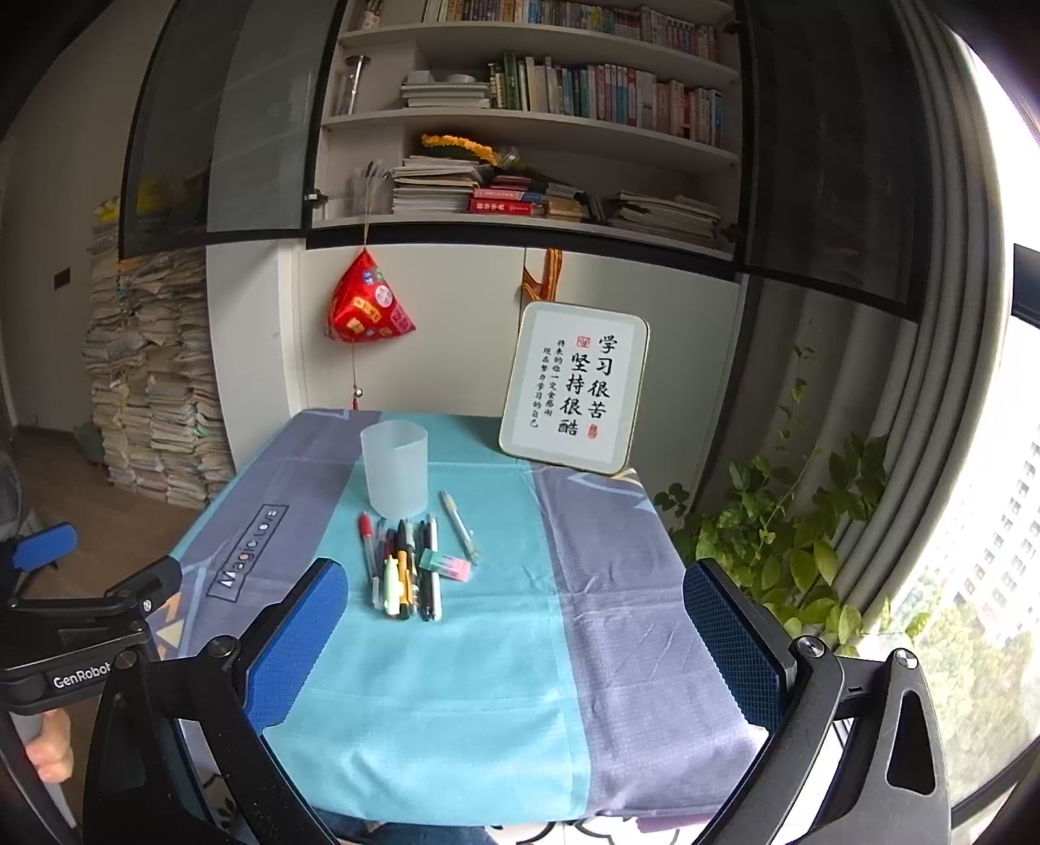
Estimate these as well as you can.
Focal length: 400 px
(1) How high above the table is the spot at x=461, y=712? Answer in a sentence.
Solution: Relative to the table, the height of the spot at x=461, y=712 is 0.0 in.
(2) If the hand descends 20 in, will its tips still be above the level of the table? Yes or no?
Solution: No
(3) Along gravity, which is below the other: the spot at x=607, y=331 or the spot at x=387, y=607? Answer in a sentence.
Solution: The one that's lower is the spot at x=387, y=607.
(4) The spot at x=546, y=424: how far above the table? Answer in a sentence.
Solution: The spot at x=546, y=424 is 2.1 in above the table.
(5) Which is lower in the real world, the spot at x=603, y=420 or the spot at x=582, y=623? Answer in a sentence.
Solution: Of the spot at x=603, y=420 and the spot at x=582, y=623, the spot at x=582, y=623 is lower.
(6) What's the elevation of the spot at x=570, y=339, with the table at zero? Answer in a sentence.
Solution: Measured up from the table, the spot at x=570, y=339 is at 6.8 in.
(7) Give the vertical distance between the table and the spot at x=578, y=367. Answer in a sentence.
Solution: Measured up from the table, the spot at x=578, y=367 is at 5.4 in.
